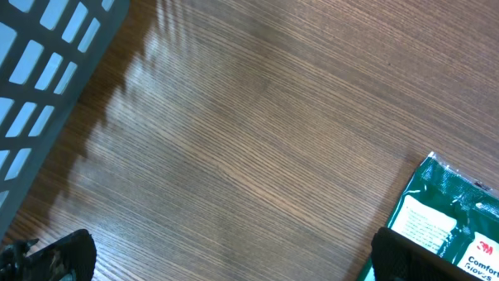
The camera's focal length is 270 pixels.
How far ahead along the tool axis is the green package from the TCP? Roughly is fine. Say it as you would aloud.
One hundred twenty-eight millimetres
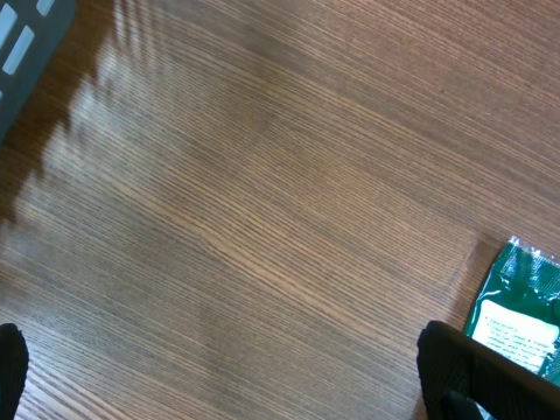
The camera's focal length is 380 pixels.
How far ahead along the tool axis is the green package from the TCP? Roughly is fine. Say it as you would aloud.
One hundred twenty-six millimetres
